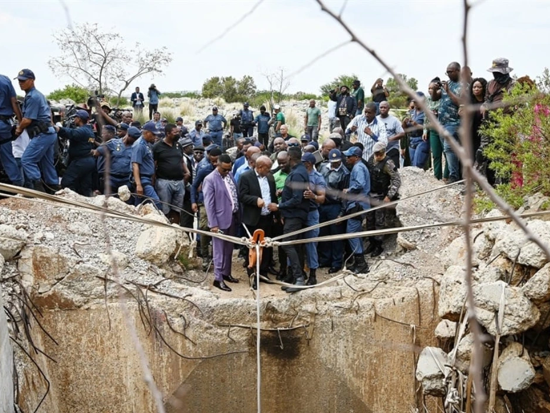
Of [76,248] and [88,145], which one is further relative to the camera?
[88,145]

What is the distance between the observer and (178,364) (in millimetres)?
6142

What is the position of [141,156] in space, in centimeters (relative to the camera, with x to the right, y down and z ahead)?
(-165, -62, 829)

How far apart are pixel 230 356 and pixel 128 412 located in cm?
104

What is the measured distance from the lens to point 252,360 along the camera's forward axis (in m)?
6.42

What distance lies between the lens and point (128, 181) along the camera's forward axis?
29.5ft

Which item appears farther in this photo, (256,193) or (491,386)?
(256,193)

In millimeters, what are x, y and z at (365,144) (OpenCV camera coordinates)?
(1268, -866, 9394)

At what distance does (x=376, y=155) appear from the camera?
27.3 feet

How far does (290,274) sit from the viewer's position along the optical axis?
26.3ft

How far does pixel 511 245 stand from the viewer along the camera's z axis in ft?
18.1

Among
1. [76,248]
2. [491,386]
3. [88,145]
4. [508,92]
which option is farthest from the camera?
[88,145]

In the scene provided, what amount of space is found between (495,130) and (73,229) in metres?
4.41

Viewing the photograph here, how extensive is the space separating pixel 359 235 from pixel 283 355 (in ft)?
6.23

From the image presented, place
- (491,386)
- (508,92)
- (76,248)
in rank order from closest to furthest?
(491,386) < (76,248) < (508,92)

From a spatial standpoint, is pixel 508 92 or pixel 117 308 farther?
pixel 508 92

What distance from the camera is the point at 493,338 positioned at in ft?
16.7

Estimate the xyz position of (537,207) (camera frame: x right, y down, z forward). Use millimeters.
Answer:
(2483, 14, 6295)

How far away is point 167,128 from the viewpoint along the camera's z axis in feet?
28.0

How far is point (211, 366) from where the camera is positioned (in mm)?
6280

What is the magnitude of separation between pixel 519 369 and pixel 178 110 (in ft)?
83.8

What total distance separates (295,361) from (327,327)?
45 cm

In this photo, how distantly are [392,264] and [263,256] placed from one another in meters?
1.84
